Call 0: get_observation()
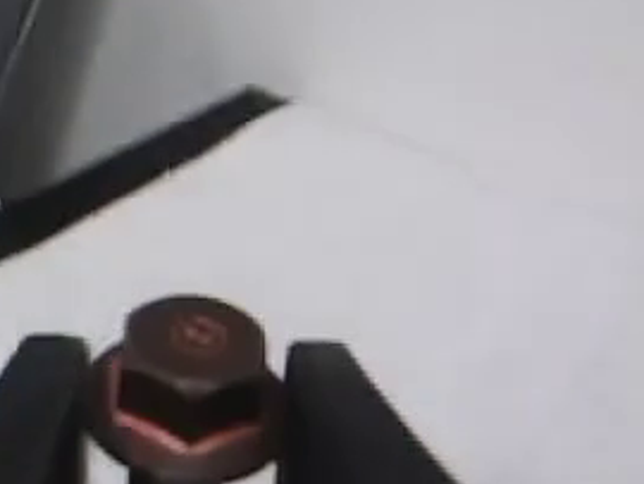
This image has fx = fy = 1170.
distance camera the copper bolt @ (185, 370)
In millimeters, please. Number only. 106
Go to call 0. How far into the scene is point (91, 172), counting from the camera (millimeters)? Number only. 774
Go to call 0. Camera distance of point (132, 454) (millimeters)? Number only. 107
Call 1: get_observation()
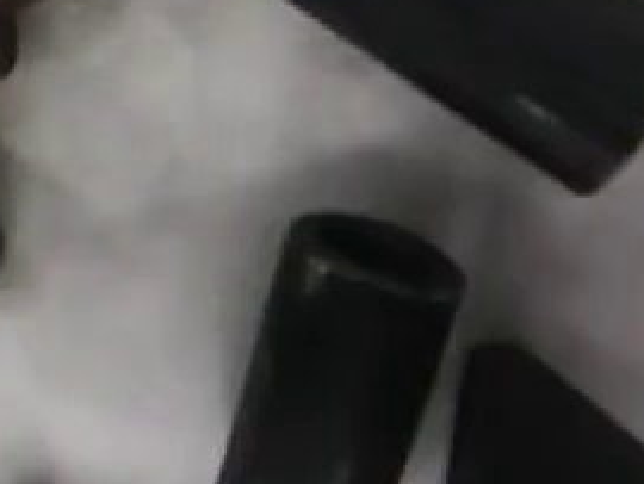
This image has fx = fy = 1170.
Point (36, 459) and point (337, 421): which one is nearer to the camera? point (337, 421)
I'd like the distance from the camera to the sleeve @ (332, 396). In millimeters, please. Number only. 117
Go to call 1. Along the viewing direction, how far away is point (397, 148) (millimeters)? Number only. 129
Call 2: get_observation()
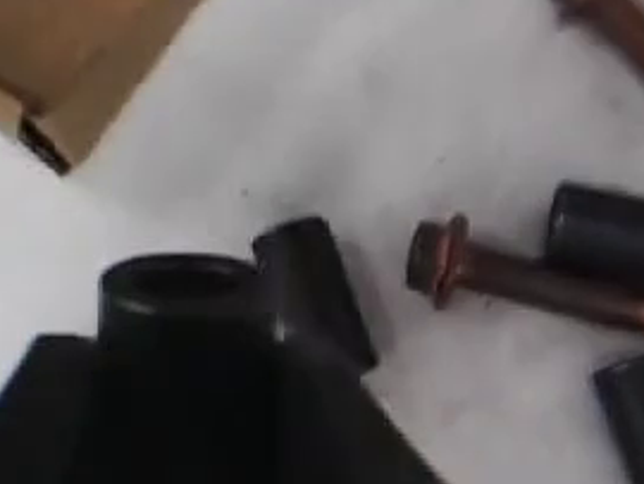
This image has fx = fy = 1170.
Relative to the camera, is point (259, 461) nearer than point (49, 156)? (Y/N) Y
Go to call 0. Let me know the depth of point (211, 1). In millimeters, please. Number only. 909
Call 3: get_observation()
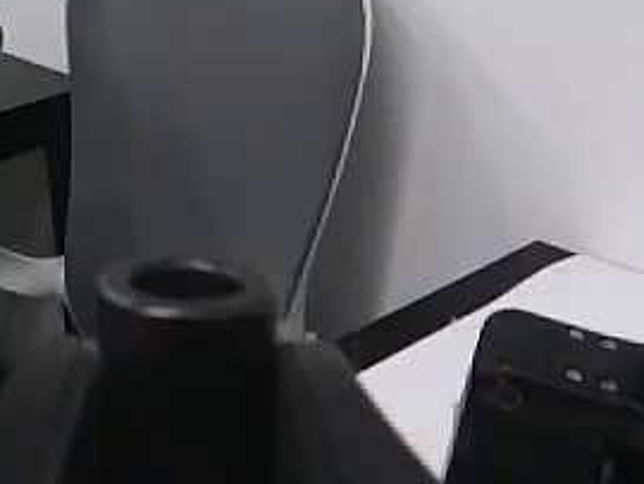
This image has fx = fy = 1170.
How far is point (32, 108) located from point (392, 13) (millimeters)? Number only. 600
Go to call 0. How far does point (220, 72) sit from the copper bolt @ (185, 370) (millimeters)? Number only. 842
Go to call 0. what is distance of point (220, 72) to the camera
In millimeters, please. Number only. 932
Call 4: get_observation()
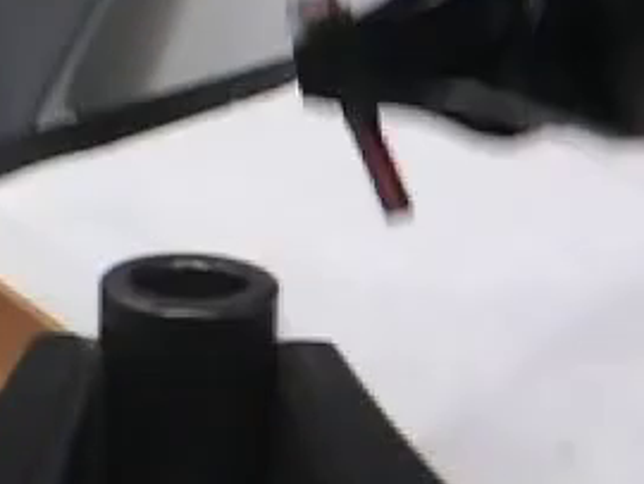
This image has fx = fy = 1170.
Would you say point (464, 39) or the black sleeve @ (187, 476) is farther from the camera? point (464, 39)
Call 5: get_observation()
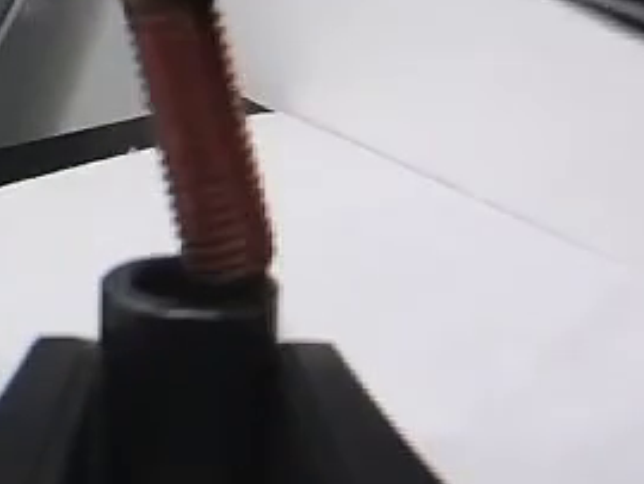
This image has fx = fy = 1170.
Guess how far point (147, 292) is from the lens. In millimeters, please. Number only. 108
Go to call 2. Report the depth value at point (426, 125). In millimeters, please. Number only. 276
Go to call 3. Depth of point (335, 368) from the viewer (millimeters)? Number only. 111
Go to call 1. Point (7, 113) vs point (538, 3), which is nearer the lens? point (538, 3)
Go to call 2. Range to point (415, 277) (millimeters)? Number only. 262
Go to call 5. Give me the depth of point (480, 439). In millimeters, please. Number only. 540
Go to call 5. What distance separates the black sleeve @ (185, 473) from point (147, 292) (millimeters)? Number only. 16
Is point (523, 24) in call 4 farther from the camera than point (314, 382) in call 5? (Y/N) Y
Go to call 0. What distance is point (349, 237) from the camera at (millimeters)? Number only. 753
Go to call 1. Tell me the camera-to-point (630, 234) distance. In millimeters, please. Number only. 126
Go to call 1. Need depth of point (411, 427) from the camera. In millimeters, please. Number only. 122
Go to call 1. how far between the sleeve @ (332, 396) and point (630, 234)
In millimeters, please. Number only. 35
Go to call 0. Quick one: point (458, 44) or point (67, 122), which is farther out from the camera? point (67, 122)
